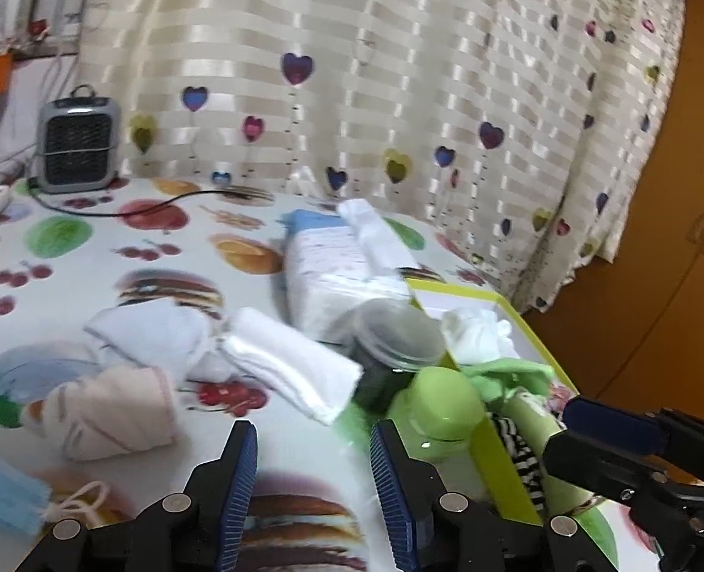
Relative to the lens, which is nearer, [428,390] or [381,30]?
[428,390]

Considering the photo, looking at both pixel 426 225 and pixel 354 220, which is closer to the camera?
pixel 354 220

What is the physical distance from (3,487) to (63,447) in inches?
1.66

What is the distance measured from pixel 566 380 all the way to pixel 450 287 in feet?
0.55

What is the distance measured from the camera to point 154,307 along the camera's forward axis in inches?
8.26

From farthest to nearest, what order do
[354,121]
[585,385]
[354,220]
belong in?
1. [585,385]
2. [354,121]
3. [354,220]

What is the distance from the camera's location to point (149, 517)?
0.201ft

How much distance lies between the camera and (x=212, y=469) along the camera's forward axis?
8.5 centimetres

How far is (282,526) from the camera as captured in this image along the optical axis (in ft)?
0.57

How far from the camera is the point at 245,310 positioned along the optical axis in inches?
10.68

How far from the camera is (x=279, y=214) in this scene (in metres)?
0.52

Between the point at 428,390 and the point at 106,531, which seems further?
the point at 428,390

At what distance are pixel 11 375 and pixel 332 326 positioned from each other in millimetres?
252

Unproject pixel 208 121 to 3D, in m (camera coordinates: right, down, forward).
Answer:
(-0.237, -0.292, 0.574)

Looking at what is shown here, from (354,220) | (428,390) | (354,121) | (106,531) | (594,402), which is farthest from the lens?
(354,121)

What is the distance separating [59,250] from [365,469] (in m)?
0.36

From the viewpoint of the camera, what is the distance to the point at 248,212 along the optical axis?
1.629 feet

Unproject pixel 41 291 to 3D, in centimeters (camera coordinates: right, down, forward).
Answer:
(-26.6, -0.4, 24.4)

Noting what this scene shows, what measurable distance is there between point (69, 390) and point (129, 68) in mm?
574

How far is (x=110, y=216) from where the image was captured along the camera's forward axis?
382mm

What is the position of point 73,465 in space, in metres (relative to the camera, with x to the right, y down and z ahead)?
(-0.155, 0.097, 0.149)

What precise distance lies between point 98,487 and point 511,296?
1189 mm

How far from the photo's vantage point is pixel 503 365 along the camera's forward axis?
0.905ft
